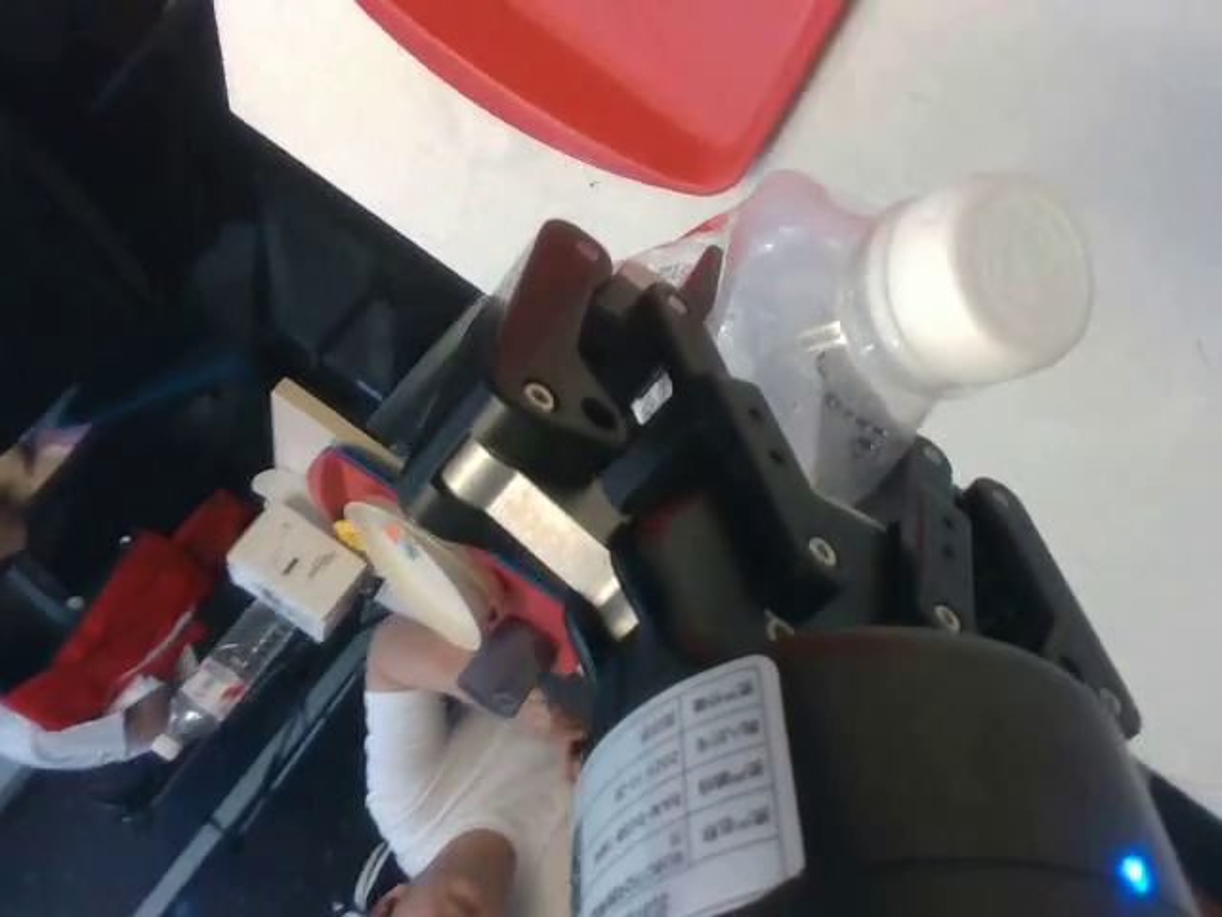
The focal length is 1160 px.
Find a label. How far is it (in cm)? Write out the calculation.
Pixel: (214, 688)
Edges: (196, 673), (234, 705)
Apparent span = √((234 − 196)² + (705 − 673)²) = 50 px
True span ≈ 6.3 cm
Distance = focal length × true span / apparent span = 1160 × 6.3 / 50 = 146.2 cm
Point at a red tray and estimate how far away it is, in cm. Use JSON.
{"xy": [663, 94], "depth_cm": 48.4}
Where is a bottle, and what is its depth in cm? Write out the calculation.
Pixel: (256, 639)
Edges: (198, 668), (238, 701)
Apparent span = √((238 − 198)² + (701 − 668)²) = 52 px
True span ≈ 6.5 cm
Distance = focal length × true span / apparent span = 1160 × 6.5 / 52 = 145.0 cm
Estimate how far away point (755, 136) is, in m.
0.454
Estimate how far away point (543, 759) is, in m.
1.807
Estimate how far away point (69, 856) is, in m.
4.887
